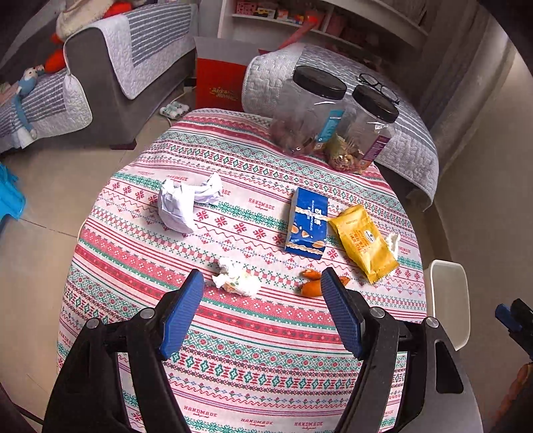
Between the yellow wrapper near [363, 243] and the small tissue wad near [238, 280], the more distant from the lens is the yellow wrapper.
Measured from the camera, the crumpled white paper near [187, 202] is 21.7 cm away.
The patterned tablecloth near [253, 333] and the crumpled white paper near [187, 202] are 17.4 cm apart.
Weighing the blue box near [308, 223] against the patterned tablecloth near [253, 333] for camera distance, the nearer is the patterned tablecloth.
